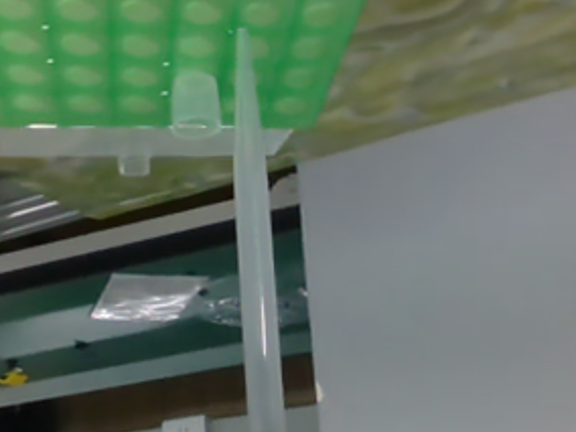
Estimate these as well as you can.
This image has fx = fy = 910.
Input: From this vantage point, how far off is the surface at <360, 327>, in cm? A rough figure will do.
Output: Close to 77 centimetres.
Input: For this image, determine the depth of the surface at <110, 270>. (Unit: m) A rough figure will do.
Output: It's about 1.19 metres away.
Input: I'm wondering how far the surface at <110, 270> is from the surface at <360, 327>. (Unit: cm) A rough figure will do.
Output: roughly 51 centimetres
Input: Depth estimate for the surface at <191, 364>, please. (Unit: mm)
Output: Around 1720 millimetres.
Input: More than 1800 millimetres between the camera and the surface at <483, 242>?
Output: No
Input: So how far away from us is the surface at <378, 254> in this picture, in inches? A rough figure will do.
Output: Estimated at 31 inches.
